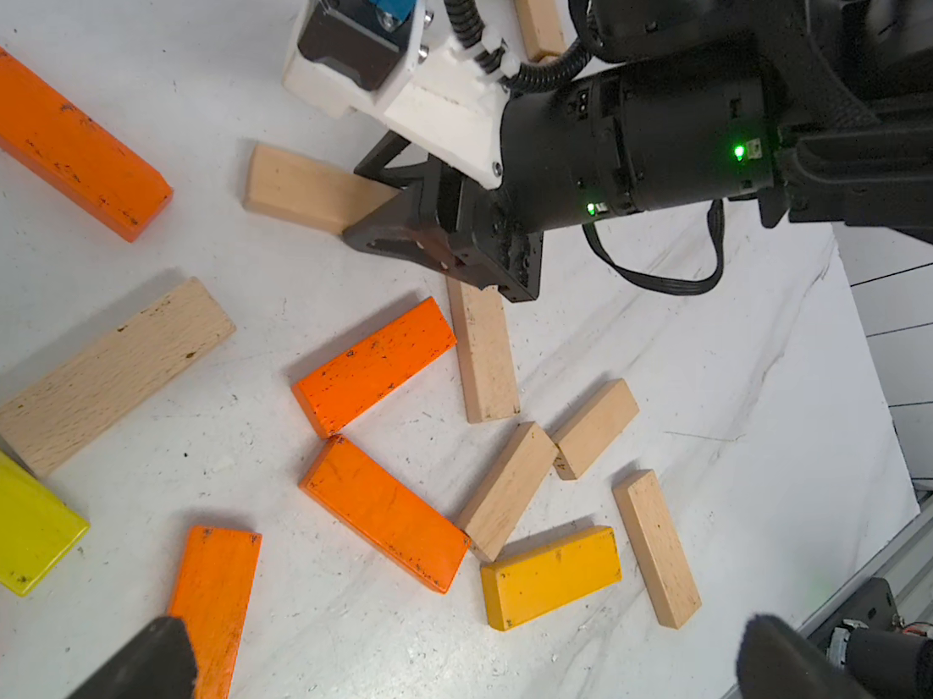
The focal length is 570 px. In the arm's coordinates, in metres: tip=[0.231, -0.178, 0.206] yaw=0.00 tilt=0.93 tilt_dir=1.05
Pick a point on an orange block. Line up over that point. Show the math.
Orange block: pixel (218, 600)
Where the gripper would land: (213, 563)
Error right in the picture ≈ 0.003 m
Error up in the picture ≈ -0.013 m
Picture right, in the arm's axes = (cos(yaw), sin(yaw)) = (cos(0.00), sin(0.00)) = (1.000, 0.000)
Picture up, in the arm's axes = (-sin(yaw), cos(yaw)) = (0.000, 1.000)
Move = error right × picture right + error up × picture up = 0.003 × (1.000, 0.000) + (-0.013) × (0.000, 1.000) = (0.003, -0.013) m
New position = tip + move = (0.231, -0.178) + (0.003, -0.013) = (0.234, -0.191) m
Distance to move = √(0.003² + (-0.013)²) = 0.013 m
Lined up before the move (within 0.02 m)? 0.013 < 0.02, so yes
